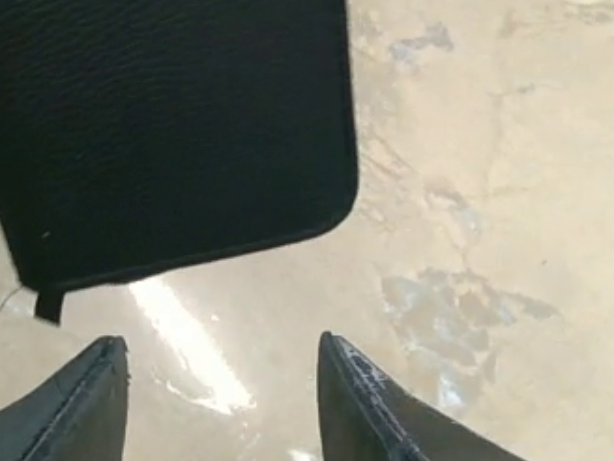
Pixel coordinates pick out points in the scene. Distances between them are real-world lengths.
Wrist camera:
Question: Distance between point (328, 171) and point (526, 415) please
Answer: 323mm.

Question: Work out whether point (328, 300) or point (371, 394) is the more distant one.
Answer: Point (328, 300).

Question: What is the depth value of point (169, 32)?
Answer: 184mm.

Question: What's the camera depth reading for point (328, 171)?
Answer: 212mm.

